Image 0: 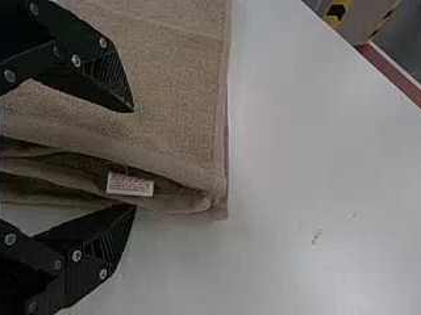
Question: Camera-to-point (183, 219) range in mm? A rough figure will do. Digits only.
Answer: 206

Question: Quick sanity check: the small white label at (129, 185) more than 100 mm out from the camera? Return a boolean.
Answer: True

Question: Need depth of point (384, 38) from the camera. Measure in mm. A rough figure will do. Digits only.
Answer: 2925

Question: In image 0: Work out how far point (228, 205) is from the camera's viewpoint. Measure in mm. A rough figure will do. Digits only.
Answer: 215

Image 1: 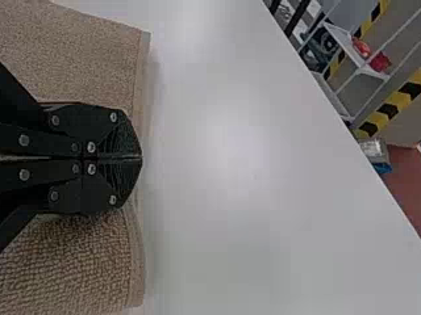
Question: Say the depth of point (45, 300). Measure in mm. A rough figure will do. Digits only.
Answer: 154

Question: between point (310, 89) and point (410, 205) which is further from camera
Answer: point (410, 205)

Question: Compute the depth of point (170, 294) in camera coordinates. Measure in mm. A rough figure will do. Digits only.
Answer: 178

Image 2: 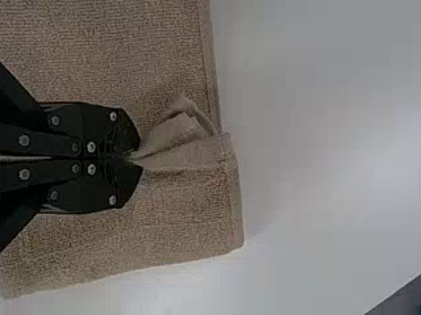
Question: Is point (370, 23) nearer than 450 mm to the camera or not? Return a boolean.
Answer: True

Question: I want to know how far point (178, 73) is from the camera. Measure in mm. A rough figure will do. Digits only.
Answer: 230

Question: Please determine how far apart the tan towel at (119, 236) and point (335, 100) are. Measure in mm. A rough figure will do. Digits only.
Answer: 224

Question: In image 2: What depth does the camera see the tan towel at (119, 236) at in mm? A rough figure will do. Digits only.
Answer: 244

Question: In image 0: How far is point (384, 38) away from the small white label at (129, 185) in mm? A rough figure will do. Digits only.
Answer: 3613

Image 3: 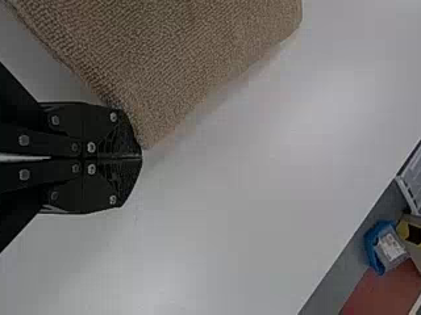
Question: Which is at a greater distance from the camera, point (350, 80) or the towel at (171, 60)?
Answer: point (350, 80)

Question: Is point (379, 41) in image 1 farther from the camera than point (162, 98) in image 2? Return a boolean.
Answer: True

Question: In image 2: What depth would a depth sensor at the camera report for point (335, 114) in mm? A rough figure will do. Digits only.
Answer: 255

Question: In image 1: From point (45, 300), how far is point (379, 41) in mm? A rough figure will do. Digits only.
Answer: 2403

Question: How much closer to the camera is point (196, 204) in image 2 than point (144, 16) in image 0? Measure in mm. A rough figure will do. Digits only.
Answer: 98

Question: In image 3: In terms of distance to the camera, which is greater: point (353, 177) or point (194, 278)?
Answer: point (353, 177)

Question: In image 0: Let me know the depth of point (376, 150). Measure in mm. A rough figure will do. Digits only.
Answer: 315

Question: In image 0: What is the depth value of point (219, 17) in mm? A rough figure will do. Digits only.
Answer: 375

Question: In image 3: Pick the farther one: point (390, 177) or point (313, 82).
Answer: point (390, 177)

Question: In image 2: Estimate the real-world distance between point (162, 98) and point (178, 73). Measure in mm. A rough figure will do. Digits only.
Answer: 24

